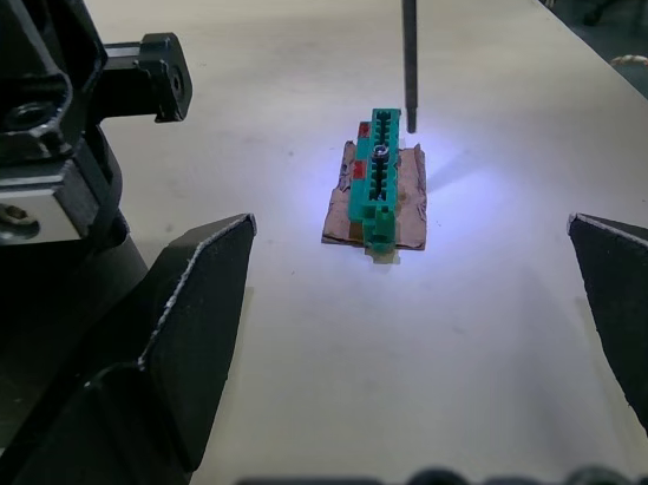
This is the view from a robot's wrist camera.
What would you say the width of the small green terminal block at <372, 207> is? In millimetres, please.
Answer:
13 mm wide.
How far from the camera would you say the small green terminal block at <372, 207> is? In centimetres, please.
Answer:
About 11.9 cm from the camera.
